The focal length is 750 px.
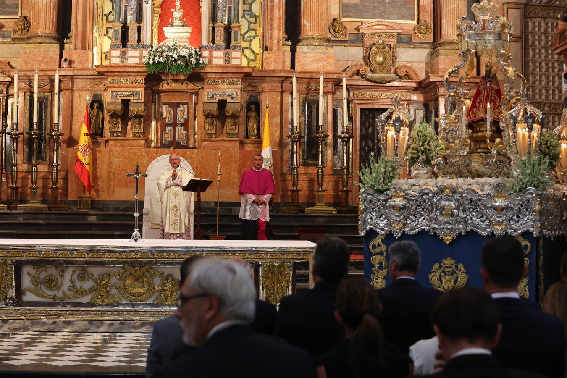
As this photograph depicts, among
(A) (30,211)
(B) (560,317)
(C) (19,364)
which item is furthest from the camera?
(A) (30,211)

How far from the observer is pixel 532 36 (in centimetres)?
1717

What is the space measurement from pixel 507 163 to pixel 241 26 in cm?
918

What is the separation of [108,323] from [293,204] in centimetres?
713

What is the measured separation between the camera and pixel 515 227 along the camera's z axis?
741 centimetres

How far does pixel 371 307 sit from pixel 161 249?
218 inches

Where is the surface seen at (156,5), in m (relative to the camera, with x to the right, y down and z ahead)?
(-2.79, -4.05, 16.53)

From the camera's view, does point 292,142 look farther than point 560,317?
Yes

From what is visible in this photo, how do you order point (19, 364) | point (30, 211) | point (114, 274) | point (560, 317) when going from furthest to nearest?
point (30, 211) → point (114, 274) → point (19, 364) → point (560, 317)

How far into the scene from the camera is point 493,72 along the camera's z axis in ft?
30.3

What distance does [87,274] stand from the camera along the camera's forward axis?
8.38m

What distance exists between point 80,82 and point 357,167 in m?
6.29

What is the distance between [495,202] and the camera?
748 cm

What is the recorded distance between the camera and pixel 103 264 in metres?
8.38

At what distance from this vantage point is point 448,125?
28.8ft

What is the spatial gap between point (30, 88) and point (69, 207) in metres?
3.11

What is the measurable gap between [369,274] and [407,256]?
12.2 ft

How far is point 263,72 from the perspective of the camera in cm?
1590

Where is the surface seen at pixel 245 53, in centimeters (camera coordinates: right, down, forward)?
(-85, -301, 1658)

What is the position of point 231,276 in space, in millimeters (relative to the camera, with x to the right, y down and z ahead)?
(-165, 280, 2385)

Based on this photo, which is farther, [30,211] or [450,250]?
[30,211]

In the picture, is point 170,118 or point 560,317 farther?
point 170,118

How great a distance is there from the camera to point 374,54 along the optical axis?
16.7 meters
